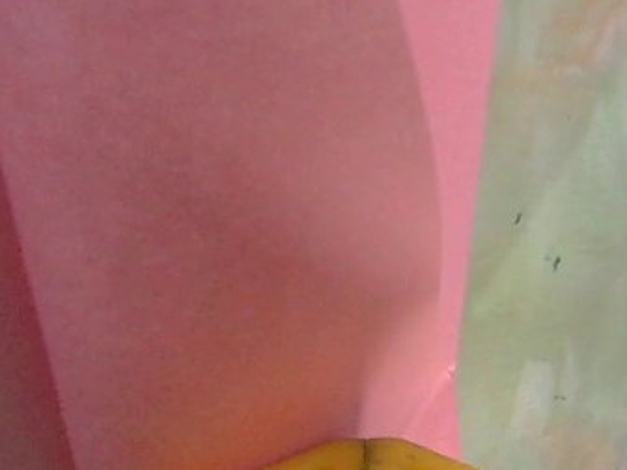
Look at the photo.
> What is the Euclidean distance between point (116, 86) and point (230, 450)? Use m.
Around 0.040m, point to point.
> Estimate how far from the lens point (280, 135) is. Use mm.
It's about 73mm away.
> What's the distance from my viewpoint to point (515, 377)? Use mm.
Roughly 124mm.
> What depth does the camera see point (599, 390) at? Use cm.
The depth is 14.9cm.
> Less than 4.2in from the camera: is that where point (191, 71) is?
yes
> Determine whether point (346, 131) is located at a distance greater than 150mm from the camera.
no
